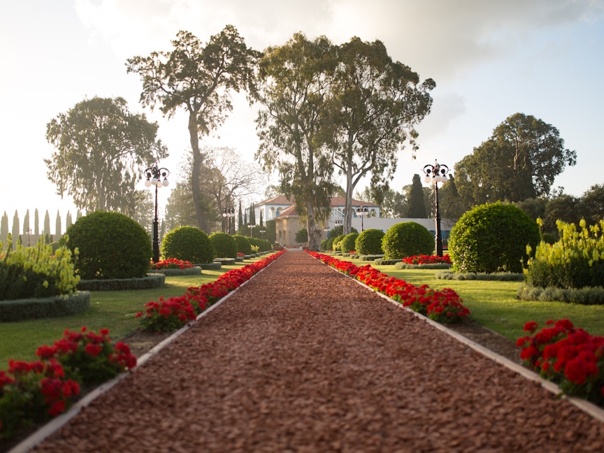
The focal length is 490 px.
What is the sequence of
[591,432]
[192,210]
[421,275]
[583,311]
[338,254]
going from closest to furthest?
[591,432] → [583,311] → [421,275] → [338,254] → [192,210]

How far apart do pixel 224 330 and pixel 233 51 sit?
96.2 feet

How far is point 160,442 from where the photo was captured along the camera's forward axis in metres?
2.89

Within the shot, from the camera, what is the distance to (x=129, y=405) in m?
3.53

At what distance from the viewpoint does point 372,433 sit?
9.87ft

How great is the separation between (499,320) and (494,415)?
12.8ft

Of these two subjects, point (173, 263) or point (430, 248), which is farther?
point (430, 248)

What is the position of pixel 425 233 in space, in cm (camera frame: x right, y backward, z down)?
(581, -2336, 35)

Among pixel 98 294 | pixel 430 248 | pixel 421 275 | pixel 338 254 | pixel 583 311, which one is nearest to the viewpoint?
pixel 583 311

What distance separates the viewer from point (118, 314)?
801 cm

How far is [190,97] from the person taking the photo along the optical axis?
31.7 m

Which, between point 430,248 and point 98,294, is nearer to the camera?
point 98,294

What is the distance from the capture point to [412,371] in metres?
4.40

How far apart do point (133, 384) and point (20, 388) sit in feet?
3.13

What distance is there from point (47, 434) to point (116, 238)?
962 centimetres

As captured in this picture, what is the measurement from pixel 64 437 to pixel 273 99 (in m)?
34.9

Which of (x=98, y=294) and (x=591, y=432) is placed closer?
(x=591, y=432)

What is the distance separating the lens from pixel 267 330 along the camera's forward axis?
21.2ft

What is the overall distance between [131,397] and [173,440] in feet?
3.05

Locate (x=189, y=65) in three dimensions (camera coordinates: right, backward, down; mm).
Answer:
(-7165, -31423, -10290)

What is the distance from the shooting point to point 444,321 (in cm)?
675

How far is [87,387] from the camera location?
393 centimetres

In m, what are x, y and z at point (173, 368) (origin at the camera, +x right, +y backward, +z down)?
(-1.18, -4.53, 1.31)
